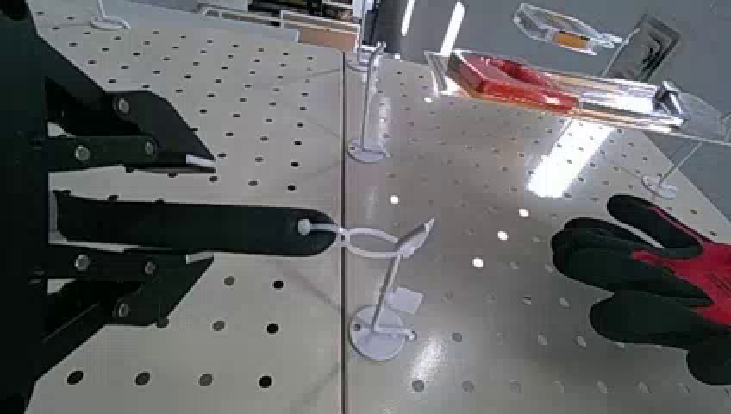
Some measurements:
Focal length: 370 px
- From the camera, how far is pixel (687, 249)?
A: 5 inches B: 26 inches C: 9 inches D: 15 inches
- C
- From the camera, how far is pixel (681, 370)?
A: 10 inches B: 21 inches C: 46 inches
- A
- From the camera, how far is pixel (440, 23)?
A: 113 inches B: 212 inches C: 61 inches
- A
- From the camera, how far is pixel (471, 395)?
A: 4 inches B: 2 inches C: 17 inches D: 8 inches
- D
